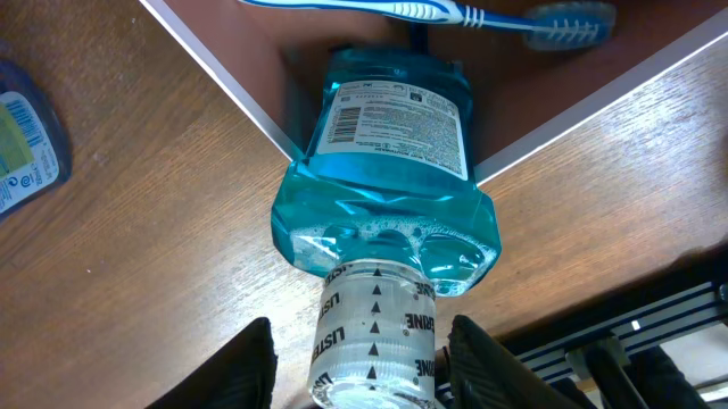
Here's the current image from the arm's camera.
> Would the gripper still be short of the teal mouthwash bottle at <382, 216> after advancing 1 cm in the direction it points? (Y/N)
Y
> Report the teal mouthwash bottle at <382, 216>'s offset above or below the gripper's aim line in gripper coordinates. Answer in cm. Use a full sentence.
The TCP, moving up or down in the gripper frame to center on the teal mouthwash bottle at <382, 216>, needs to go 2.1 cm up.
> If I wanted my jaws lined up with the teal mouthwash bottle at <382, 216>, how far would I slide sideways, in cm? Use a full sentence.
The off-center distance of the teal mouthwash bottle at <382, 216> from the gripper centerline is 0.6 cm right.
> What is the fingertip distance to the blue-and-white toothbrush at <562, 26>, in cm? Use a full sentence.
From the end effector fingertips to the blue-and-white toothbrush at <562, 26> it is 16.1 cm.
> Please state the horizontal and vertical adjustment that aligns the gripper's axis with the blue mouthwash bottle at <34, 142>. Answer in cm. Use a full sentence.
Aiming the tool tip at the blue mouthwash bottle at <34, 142> without moving forward requires 19.5 cm left and 1.1 cm up.
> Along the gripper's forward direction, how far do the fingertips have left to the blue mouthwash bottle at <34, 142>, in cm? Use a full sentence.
Depth-wise, along the approach, the blue mouthwash bottle at <34, 142> lies in front of the fingers by 13.9 cm.
